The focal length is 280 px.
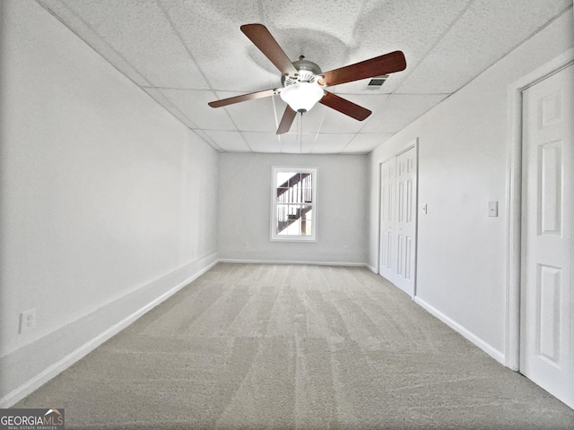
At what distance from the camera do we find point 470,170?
2518 mm

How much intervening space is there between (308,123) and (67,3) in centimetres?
269

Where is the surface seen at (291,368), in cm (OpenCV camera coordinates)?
(3, 107, 193)

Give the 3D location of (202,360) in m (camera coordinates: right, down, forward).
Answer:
(-0.62, 1.06, 2.02)

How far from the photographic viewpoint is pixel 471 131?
2508 mm

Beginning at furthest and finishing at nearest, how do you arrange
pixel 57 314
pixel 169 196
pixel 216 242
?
1. pixel 216 242
2. pixel 169 196
3. pixel 57 314

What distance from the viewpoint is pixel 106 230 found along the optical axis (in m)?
2.34

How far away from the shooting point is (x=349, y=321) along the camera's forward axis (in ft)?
9.25

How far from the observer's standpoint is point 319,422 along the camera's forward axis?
144 centimetres

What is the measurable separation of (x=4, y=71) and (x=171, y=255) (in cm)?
260

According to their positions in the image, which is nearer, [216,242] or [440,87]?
[440,87]

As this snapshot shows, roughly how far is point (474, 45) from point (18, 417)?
3.64 metres

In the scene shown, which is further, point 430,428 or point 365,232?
point 365,232

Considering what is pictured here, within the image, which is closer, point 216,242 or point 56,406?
point 56,406

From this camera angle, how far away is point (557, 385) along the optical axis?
5.53 feet

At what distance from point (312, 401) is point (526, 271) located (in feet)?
5.63

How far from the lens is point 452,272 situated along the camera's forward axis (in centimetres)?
275

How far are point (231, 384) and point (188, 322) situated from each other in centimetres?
115

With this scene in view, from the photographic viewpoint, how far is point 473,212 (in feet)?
8.06

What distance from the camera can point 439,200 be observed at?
3.03m

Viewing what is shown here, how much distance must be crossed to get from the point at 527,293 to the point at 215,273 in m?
4.22

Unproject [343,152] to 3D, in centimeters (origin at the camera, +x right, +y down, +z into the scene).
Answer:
(116, -129, 573)

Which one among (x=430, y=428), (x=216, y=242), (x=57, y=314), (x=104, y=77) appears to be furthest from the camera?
(x=216, y=242)
